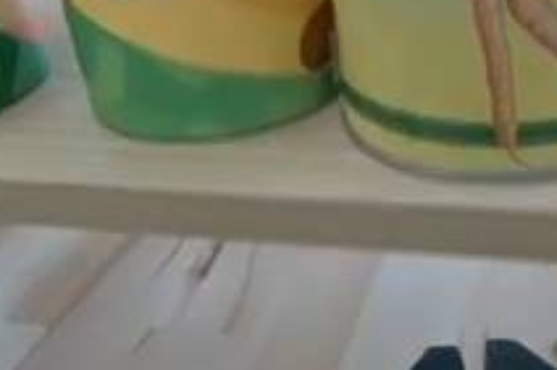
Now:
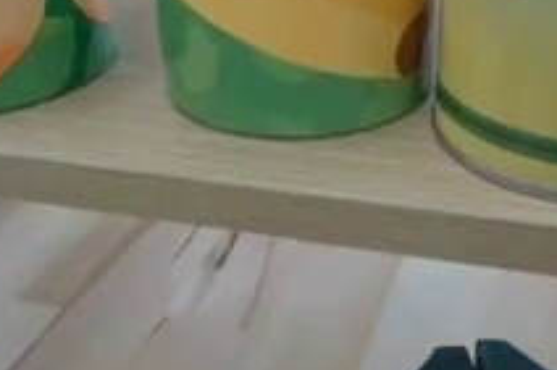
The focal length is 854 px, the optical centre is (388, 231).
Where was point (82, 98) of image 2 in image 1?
[10, 116]
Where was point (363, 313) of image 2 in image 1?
[345, 312]
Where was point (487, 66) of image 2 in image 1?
[374, 53]
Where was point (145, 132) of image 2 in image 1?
[65, 145]
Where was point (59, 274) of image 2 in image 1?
[48, 293]
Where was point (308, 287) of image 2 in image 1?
[291, 290]
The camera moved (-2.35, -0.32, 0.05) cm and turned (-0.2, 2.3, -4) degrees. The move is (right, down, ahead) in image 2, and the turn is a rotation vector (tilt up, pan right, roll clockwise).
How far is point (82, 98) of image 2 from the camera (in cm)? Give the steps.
In image 1: (10, 116)
Lens distortion: small
With the camera's turn undone = (10, 116) rotated by (0.2, -2.3, 4) degrees = (-23, 83)
Disparity in x = -23 − 82 = -105 px
Pixels from centre = -23 − 388 = -411 px
Depth = (focal length × move right − pixels from centre × move ahead) / disparity = (854 × (-2.35) − (-411) × 0.05) / (-105) = (-2006.9 − (-20.55)) / (-105) = -1986.35 / (-105) = 18.9 cm
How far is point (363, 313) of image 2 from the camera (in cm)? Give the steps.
In image 1: (345, 312)
Lens distortion: small
With the camera's turn undone = (345, 312) rotated by (0.2, -2.3, 4) degrees = (305, 305)
Disparity in x = 305 − 363 = -58 px
Pixels from centre = 305 − 388 = -83 px
Depth = (focal length × move right − pixels from centre × move ahead) / disparity = (854 × (-2.35) − (-83) × 0.05) / (-58) = (-2006.9 − (-4.15)) / (-58) = -2002.75 / (-58) = 34.5 cm
